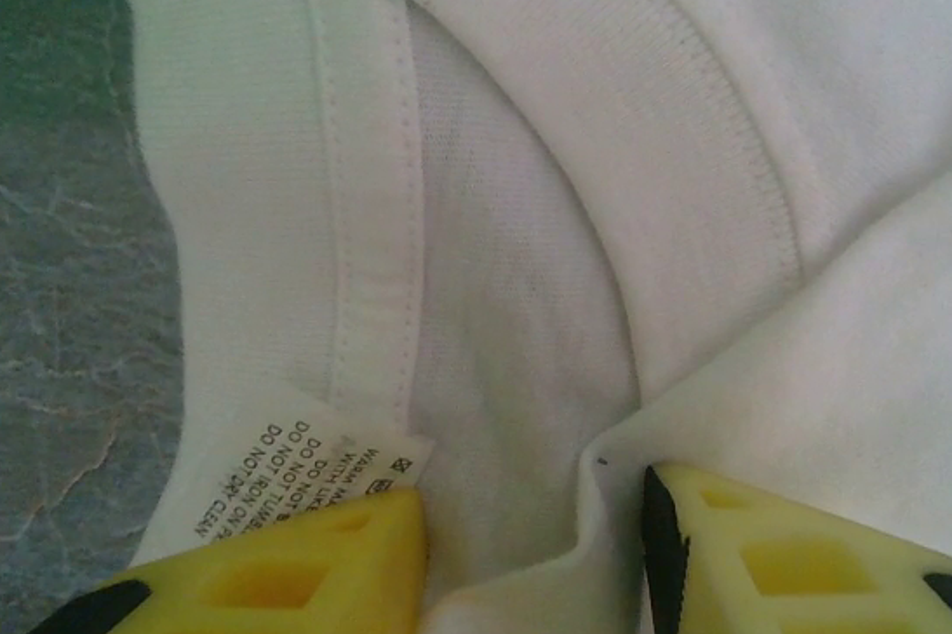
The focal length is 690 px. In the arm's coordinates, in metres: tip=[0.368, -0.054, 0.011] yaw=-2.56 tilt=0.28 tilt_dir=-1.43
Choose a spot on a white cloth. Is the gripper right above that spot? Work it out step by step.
White cloth: pixel (726, 70)
Going straight down, the gripper lands at: (531, 500)
Offset right in the image: about 0.024 m
Offset up in the image: about 0.057 m
Image right, in the arm's axes = (cos(yaw), sin(yaw)) = (cos(-2.56), sin(-2.56)) = (-0.836, -0.549)
Image up, in the arm's axes = (-sin(yaw), cos(yaw)) = (0.549, -0.836)
Move = offset right * image right + offset up * image up = 0.024 * (-0.836, -0.549) + 0.057 * (0.549, -0.836) = (0.011, -0.061) m
New position = tip + move = (0.368, -0.054) + (0.011, -0.061) = (0.379, -0.115) m
Distance to move = sqrt(0.011^2 + (-0.061)^2) = 0.062 m
Lined up (within 0.02 m)? 0.062 >= 0.02, so no
